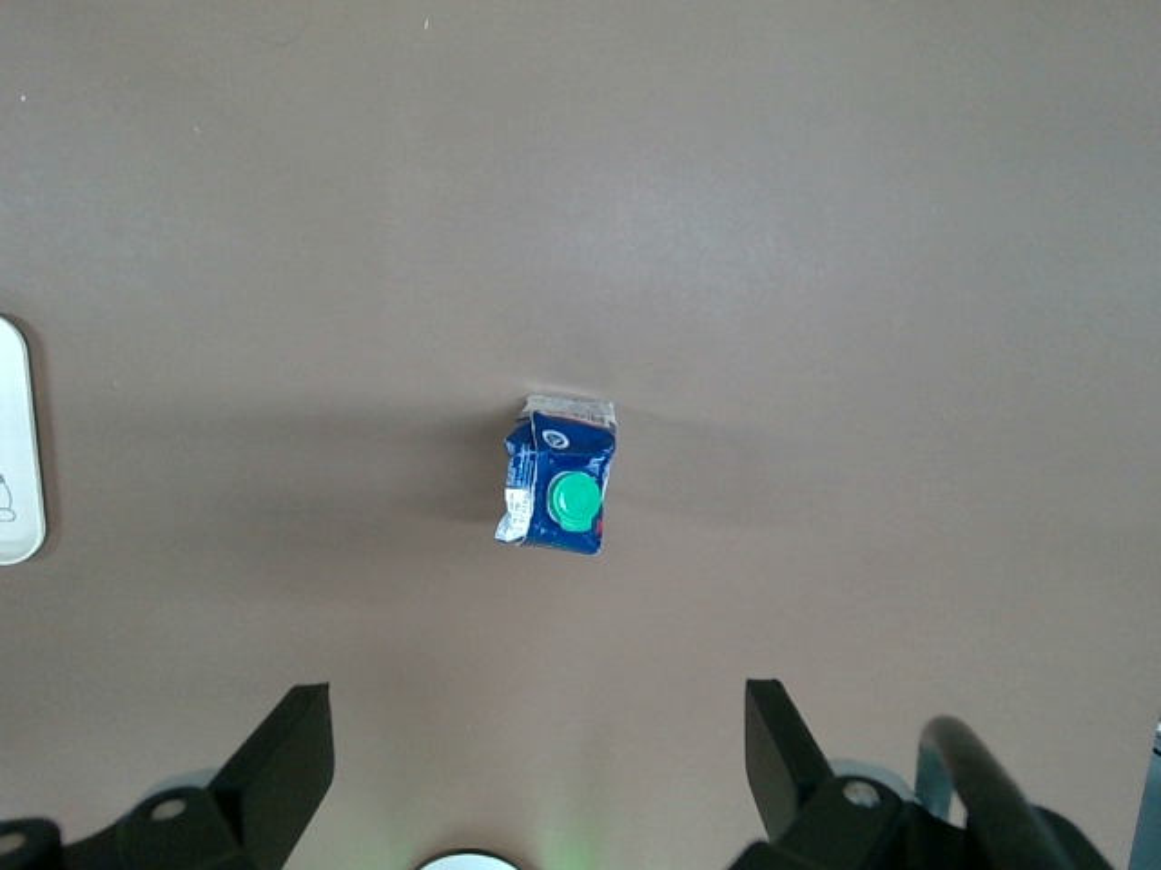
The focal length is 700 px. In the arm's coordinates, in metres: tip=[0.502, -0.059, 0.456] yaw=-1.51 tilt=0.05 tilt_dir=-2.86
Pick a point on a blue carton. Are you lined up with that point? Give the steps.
Blue carton: at (563, 443)
Spot straight below the gripper: (557, 466)
Offset right in the image ≈ 0.004 m
Offset up in the image ≈ 0.011 m
Image right, in the arm's axes = (cos(yaw), sin(yaw)) = (cos(-1.51), sin(-1.51)) = (0.061, -0.998)
Image up, in the arm's axes = (-sin(yaw), cos(yaw)) = (0.998, 0.061)
Move = offset right × image right + offset up × image up = 0.004 × (0.061, -0.998) + 0.011 × (0.998, 0.061) = (0.011, -0.003) m
Target = tip + move = (0.502, -0.059) + (0.011, -0.003) = (0.513, -0.062) m
Distance to move = √(0.011² + (-0.003)²) = 0.011 m
Lined up (within 0.02 m)? 0.011 < 0.02, so yes
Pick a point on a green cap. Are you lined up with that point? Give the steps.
Green cap: at (574, 493)
Spot straight below the gripper: (557, 466)
Offset right in the image ≈ 0.010 m
Offset up in the image ≈ -0.017 m
Image right, in the arm's axes = (cos(yaw), sin(yaw)) = (cos(-1.51), sin(-1.51)) = (0.061, -0.998)
Image up, in the arm's axes = (-sin(yaw), cos(yaw)) = (0.998, 0.061)
Move = offset right × image right + offset up × image up = 0.010 × (0.061, -0.998) + (-0.017) × (0.998, 0.061) = (-0.016, -0.011) m
Target = tip + move = (0.502, -0.059) + (-0.016, -0.011) = (0.486, -0.070) m
Distance to move = √((-0.016)² + (-0.011)²) = 0.019 m
Lined up (within 0.02 m)? 0.019 < 0.02, so yes
